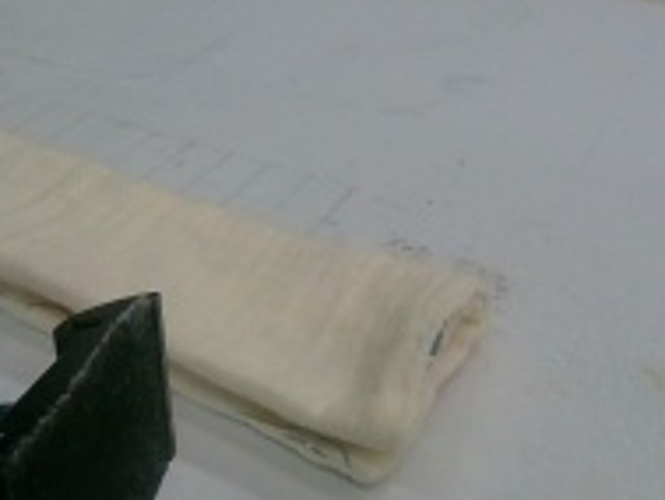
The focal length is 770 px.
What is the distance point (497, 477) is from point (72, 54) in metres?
0.326

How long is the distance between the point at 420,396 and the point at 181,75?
246 mm

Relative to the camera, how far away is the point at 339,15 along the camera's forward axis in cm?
44.8

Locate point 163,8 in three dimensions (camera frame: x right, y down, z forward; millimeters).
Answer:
(-98, -140, 464)

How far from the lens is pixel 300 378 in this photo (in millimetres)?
200

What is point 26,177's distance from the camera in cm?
28.0

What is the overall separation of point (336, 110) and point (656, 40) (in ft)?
0.617

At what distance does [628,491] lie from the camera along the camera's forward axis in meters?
0.187

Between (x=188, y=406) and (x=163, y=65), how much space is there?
0.771ft

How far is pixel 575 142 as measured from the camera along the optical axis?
327 millimetres

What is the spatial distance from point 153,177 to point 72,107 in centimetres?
8.1

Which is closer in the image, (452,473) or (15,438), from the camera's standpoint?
(15,438)

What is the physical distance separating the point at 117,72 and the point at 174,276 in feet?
0.646

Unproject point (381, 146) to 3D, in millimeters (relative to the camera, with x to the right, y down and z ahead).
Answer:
(21, -44, 329)

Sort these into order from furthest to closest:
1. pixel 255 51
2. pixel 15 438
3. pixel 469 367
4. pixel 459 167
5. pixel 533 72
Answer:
pixel 255 51, pixel 533 72, pixel 459 167, pixel 469 367, pixel 15 438

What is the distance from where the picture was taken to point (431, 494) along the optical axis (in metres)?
0.189

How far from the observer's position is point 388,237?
0.277 m

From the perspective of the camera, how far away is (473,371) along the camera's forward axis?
223 millimetres

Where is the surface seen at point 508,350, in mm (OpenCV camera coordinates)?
(54, 31, 229)

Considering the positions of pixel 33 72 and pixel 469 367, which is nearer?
pixel 469 367

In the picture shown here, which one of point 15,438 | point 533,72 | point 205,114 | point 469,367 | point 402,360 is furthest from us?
point 533,72

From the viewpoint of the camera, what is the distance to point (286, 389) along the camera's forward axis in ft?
0.643
